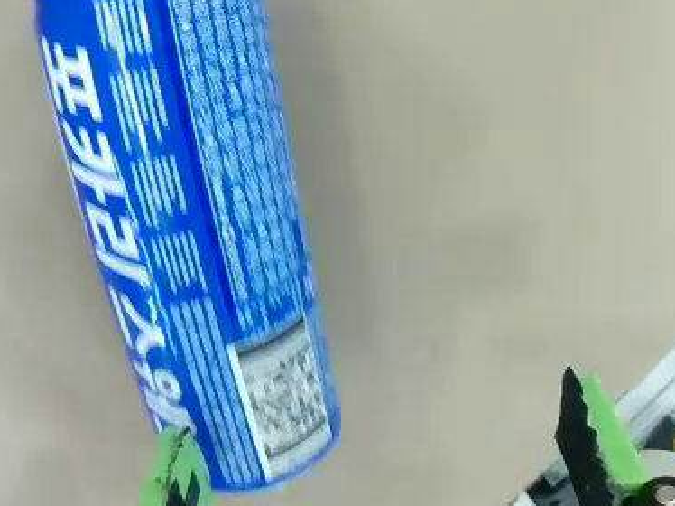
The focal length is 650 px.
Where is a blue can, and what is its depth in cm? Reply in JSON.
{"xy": [188, 201], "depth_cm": 13.2}
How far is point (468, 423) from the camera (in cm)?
24.2
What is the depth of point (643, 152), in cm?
21.4
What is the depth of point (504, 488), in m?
0.261
